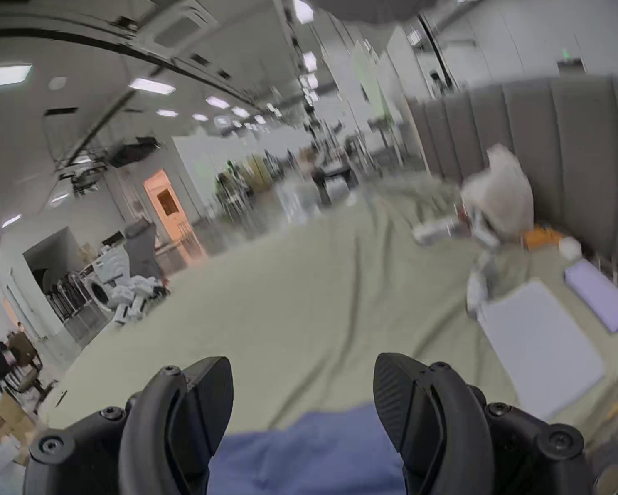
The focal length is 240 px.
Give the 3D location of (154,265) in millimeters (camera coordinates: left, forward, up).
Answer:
(1395, 1838, -153)

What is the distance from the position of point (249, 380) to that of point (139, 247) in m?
2.348

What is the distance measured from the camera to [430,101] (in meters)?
0.745

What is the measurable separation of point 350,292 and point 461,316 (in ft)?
0.843

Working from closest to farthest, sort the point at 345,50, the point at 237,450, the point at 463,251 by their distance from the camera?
1. the point at 237,450
2. the point at 463,251
3. the point at 345,50

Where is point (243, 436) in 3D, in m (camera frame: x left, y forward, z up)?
(0.102, 0.283, -0.294)

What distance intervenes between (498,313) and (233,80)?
8398mm

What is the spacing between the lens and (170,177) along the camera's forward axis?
6.494 m

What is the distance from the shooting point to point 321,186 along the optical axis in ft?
13.585

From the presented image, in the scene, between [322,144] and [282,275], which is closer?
[282,275]

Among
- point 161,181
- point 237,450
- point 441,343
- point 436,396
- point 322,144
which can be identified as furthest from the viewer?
point 161,181

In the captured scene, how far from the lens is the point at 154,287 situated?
102.4 cm

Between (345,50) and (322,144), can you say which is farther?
(345,50)

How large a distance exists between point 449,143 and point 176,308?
1260 mm

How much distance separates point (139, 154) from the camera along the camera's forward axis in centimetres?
573.6

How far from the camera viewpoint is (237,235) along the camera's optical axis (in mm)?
3859

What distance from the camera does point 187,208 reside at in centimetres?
682.7

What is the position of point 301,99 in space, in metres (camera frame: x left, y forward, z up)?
(0.206, 6.289, 4.484)

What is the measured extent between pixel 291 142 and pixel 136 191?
5287 millimetres

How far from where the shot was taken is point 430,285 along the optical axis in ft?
1.467

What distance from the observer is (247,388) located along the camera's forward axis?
385 millimetres

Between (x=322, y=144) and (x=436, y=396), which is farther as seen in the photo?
(x=322, y=144)

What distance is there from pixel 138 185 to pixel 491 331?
859.3 cm
